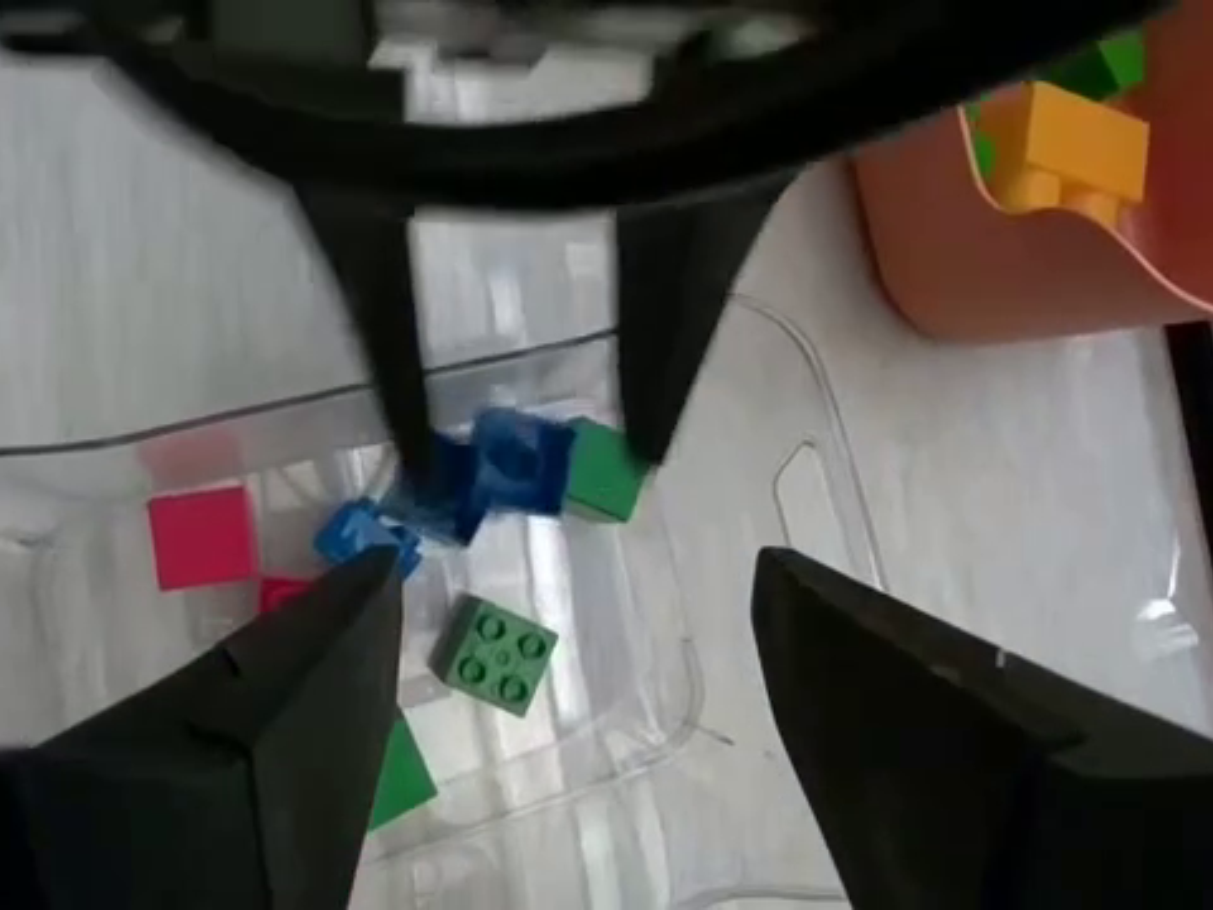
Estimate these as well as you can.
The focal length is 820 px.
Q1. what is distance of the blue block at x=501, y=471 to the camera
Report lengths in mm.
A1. approx. 292 millimeters

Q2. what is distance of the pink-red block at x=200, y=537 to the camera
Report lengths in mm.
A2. approx. 258 millimeters

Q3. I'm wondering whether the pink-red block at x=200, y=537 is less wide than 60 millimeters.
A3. yes

